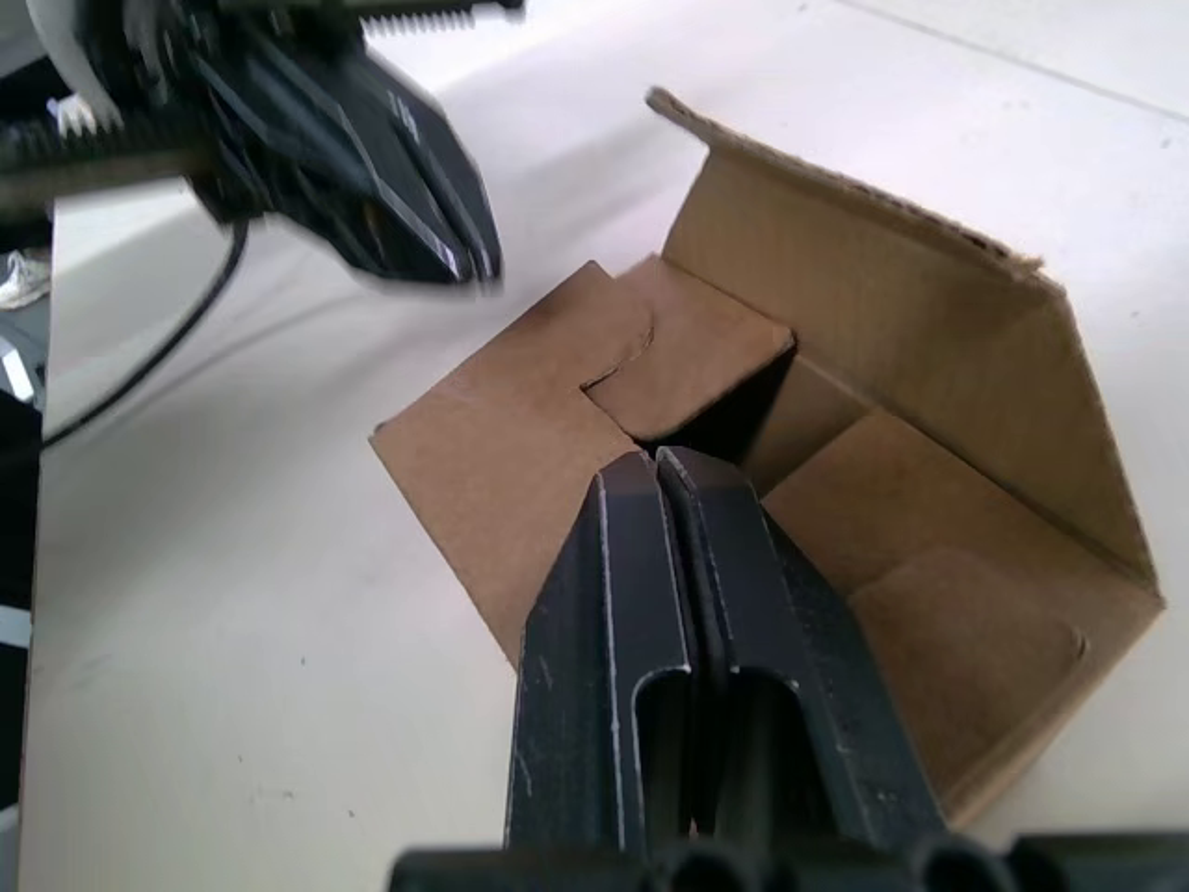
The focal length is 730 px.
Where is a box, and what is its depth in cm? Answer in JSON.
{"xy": [827, 335], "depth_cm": 11.7}
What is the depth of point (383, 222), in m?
0.11
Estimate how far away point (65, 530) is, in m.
0.24
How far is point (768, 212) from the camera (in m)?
0.12
